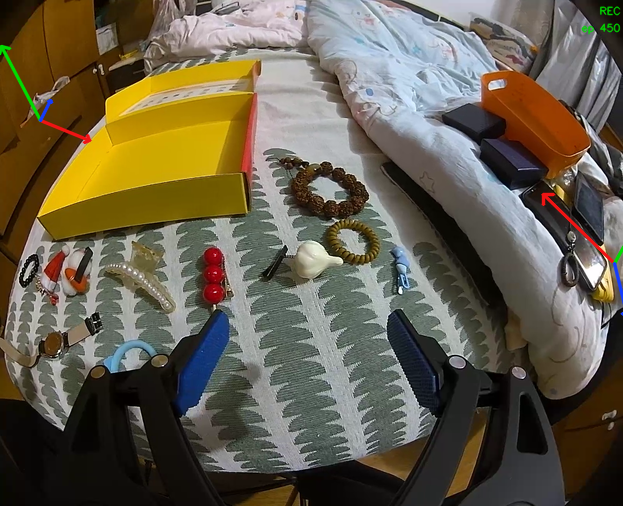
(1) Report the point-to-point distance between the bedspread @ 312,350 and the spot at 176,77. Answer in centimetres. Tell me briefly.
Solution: Roughly 71.4 centimeters in a straight line.
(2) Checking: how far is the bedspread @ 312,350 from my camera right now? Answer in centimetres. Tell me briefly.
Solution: Somewhere near 19.7 centimeters.
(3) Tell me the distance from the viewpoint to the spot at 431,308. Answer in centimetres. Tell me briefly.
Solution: Depth: 22.7 centimeters.
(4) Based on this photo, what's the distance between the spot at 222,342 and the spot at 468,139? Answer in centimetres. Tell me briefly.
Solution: Just about 37.1 centimeters.
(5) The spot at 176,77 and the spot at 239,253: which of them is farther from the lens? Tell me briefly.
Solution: The spot at 176,77 is deeper.
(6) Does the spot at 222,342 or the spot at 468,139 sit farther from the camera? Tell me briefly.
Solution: It's the spot at 468,139.
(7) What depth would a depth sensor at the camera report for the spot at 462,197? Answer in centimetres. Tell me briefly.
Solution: Approximately 23.0 centimeters.
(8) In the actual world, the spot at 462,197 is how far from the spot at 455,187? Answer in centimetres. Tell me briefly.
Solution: My estimate is 1.5 centimeters.
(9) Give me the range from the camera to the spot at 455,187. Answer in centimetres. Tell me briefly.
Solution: 23.5 centimeters, roughly.
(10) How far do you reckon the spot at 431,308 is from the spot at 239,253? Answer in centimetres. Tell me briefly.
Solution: approx 20.9 centimeters
